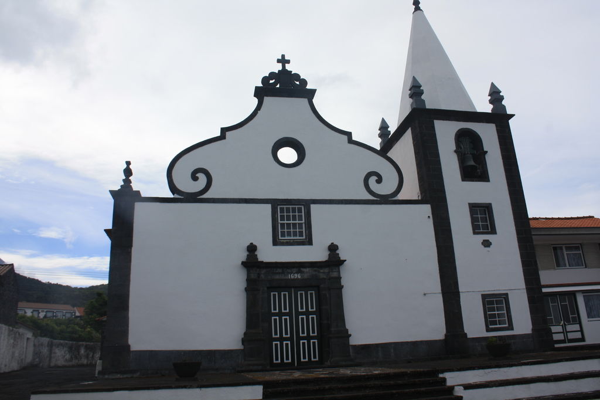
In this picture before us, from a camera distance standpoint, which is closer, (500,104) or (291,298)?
(291,298)

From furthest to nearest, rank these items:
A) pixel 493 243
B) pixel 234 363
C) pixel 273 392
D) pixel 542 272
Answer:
1. pixel 542 272
2. pixel 493 243
3. pixel 234 363
4. pixel 273 392

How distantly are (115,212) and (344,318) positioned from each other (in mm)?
6963

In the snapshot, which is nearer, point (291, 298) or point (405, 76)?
point (291, 298)

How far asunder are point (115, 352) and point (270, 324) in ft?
13.0

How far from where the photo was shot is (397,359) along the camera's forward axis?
12773 mm

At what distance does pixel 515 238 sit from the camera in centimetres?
1472

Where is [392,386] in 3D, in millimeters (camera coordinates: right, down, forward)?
(1908, 3846, 9469)

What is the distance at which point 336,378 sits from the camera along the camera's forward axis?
9.43 metres

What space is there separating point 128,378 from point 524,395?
9.12 meters

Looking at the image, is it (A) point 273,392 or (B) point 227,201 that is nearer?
(A) point 273,392

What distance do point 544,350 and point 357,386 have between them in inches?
301

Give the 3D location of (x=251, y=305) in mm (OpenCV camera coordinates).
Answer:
(-1302, 2849, 12336)

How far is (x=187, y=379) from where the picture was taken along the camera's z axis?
32.4ft

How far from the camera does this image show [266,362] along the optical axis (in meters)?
12.0

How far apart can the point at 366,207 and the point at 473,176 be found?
4255mm

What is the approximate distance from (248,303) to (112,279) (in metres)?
3.62

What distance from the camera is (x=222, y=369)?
11.8m

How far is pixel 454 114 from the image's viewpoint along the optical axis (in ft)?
51.8

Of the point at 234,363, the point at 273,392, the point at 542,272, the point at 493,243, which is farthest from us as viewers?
the point at 542,272

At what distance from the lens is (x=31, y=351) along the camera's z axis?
26.8 m

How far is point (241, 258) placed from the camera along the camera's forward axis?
41.8 feet

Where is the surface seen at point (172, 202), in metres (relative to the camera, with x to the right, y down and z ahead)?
(-3.59, 0.07, 12.91)
